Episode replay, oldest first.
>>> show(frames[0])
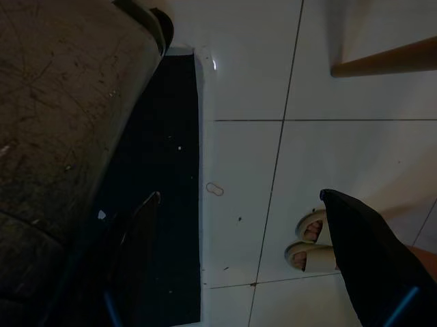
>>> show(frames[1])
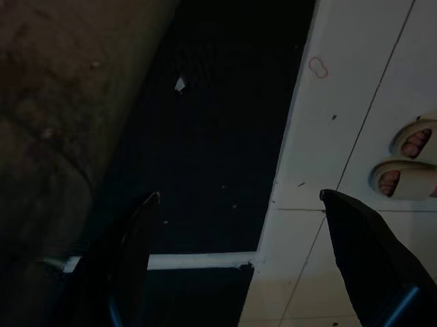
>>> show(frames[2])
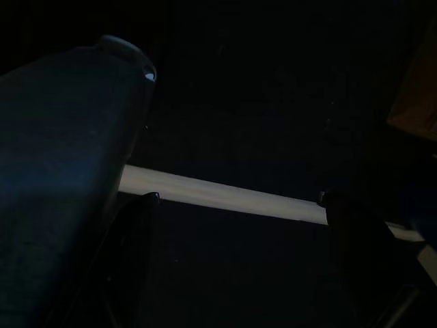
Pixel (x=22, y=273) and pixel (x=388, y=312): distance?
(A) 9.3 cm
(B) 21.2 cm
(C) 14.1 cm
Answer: A
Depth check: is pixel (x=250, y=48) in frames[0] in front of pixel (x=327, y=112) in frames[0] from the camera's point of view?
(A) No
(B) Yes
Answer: B
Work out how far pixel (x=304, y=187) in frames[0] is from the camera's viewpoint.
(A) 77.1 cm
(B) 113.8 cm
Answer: A
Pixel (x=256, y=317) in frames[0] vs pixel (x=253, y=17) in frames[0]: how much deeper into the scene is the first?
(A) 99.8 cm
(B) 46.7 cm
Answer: B
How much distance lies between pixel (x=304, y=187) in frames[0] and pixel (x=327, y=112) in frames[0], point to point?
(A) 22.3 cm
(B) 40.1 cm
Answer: A
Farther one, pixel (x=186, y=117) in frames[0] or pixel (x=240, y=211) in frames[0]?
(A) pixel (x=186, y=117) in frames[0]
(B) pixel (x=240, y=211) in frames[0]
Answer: B
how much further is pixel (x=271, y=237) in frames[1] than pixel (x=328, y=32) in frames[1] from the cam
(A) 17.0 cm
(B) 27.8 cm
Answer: B
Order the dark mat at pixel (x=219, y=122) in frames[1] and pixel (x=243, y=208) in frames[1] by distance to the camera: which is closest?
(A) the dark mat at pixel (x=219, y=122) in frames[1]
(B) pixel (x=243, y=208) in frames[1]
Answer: A
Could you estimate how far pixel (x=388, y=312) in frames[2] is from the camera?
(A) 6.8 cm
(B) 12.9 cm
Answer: A
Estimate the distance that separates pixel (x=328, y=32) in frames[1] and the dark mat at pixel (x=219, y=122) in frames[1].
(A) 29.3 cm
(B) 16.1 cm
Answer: A
